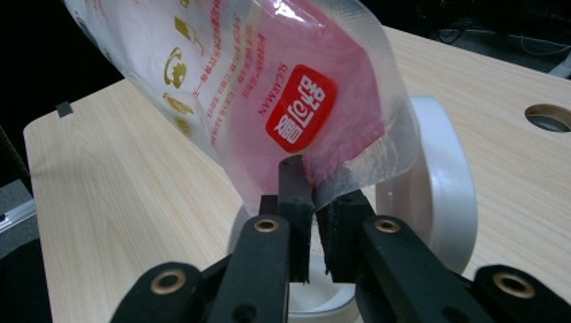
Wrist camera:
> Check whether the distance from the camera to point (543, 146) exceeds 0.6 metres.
Nope.
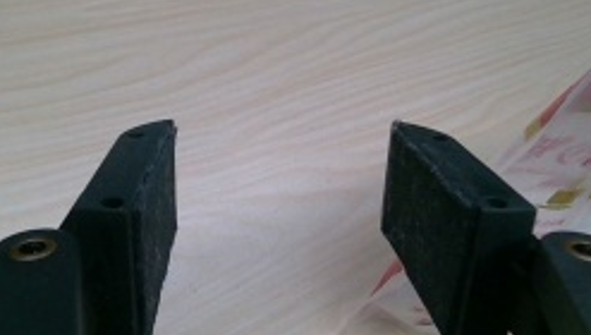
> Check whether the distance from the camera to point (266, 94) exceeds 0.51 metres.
Nope.
